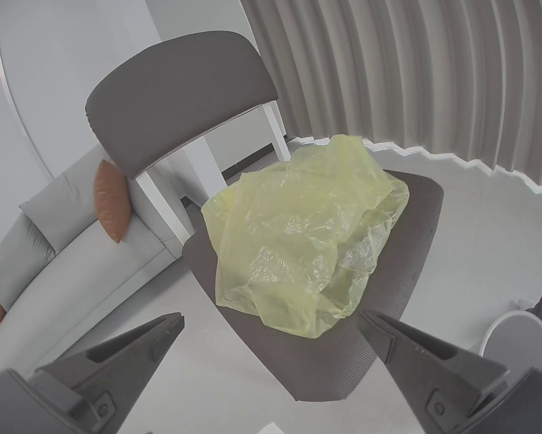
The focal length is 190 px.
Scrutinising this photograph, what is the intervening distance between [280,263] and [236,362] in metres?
0.593

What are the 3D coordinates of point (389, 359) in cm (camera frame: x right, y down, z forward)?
(5.2, 6.2, 6.2)

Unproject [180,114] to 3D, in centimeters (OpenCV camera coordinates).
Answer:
(-16.5, -19.1, 30.5)

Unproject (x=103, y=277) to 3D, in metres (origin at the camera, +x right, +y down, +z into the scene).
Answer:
(-0.697, 0.249, 0.603)

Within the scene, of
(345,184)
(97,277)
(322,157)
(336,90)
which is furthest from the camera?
(336,90)

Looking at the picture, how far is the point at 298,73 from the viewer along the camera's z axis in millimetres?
1422

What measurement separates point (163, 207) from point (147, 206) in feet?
1.467

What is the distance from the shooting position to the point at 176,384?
0.494 meters

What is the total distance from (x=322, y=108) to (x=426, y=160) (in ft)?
3.150

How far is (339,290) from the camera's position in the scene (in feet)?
0.549

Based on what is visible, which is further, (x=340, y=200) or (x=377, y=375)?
(x=377, y=375)

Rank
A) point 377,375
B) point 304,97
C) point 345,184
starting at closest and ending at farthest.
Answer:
point 345,184 → point 377,375 → point 304,97

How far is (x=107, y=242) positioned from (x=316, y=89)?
1.807 metres

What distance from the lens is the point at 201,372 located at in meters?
0.524

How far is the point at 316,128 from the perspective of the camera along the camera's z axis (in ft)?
5.620

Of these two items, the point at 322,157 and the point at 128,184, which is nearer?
the point at 322,157

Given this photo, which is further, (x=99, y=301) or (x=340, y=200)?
(x=99, y=301)

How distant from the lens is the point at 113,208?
0.563 m

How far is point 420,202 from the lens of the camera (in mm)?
253

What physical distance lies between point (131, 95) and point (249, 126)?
5.284 ft

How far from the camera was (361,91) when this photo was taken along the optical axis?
1.203m

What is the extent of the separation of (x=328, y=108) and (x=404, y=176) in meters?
1.445

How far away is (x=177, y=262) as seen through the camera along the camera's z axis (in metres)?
1.038
